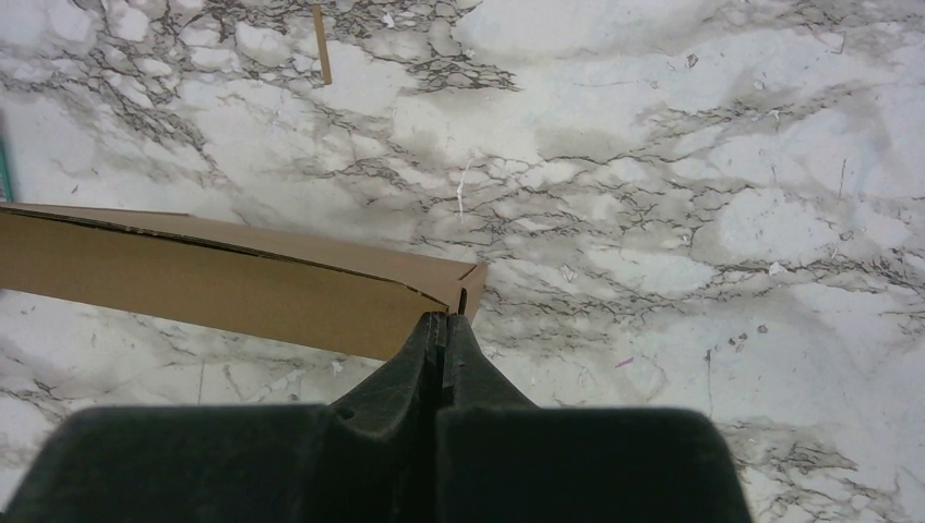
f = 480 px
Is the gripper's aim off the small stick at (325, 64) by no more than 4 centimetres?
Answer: no
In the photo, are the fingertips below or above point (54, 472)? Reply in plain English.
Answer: The fingertips appear above point (54, 472) in the photo.
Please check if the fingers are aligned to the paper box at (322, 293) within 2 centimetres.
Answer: no
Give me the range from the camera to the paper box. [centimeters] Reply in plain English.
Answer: Looking through the camera, the paper box is about 16.6 centimetres away.
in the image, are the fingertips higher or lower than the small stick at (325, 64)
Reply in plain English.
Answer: In the image, the fingertips appear lower than the small stick at (325, 64).
